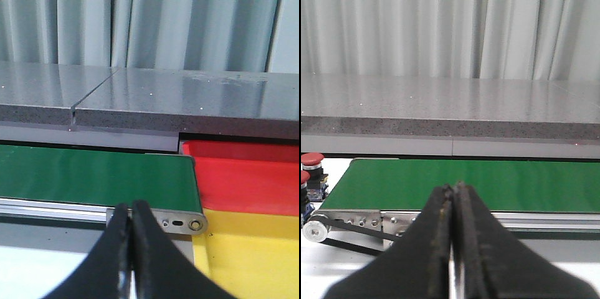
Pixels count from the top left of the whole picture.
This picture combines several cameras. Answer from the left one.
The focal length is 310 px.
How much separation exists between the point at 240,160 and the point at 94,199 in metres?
0.374

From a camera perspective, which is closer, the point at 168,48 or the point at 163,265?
the point at 163,265

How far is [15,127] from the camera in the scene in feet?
2.137

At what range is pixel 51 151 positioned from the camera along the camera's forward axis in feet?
1.570

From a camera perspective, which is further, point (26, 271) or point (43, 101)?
point (43, 101)

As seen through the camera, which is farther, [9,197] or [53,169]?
[53,169]

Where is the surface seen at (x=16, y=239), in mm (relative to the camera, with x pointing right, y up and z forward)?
(-172, -116, 392)

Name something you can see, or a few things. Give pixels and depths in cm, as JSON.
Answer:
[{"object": "red tray", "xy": [261, 180], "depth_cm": 56.7}, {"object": "yellow tray", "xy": [268, 255], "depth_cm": 38.9}]

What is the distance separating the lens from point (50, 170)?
42.2 centimetres

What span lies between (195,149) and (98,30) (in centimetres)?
75.8

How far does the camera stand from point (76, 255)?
372 millimetres

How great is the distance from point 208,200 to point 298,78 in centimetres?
79.2

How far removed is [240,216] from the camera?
41.9cm

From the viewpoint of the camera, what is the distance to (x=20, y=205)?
352 mm

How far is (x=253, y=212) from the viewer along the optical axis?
1.381 feet

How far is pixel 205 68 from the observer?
1265 millimetres

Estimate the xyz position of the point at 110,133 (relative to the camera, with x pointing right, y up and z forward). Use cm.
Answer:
(-8.4, 3.4, 64.6)

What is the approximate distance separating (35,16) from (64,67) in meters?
0.273
